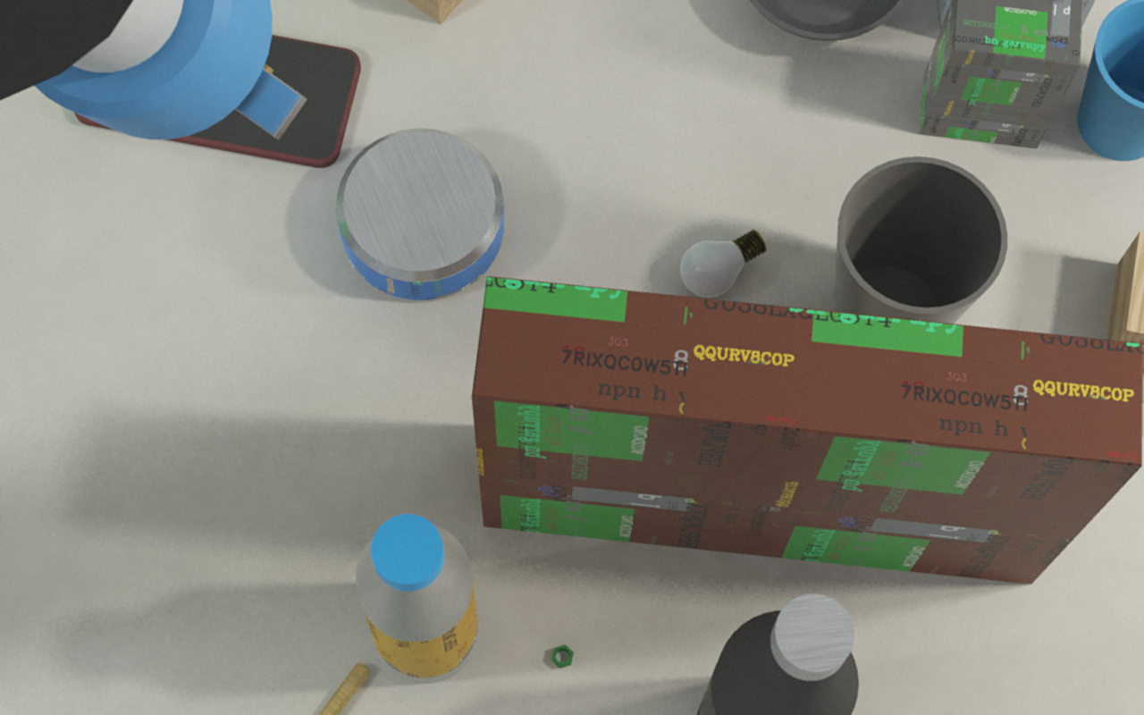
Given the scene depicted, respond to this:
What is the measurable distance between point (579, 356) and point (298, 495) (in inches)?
9.65

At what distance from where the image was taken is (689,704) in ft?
3.339

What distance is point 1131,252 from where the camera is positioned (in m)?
1.069

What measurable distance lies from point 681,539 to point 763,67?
0.271m

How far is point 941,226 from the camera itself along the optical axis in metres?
1.042

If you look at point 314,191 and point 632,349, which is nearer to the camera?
point 632,349

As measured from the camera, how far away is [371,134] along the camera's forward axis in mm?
1117

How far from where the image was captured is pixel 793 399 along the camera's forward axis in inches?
33.69

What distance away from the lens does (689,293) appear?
108.9cm

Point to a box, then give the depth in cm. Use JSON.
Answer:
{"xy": [797, 430], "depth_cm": 85.2}

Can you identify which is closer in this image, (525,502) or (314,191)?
(525,502)

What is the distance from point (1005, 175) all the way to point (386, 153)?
1.072 feet

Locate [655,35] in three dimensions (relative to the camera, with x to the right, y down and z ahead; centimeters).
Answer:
(4.5, -17.4, 114.0)

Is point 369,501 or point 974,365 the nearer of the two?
point 974,365

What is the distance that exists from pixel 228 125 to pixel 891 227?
35.0 cm

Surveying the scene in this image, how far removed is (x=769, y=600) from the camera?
1.036m

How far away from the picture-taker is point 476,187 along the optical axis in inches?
42.11

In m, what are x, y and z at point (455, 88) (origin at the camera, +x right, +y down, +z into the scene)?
(-0.062, -0.144, 1.127)
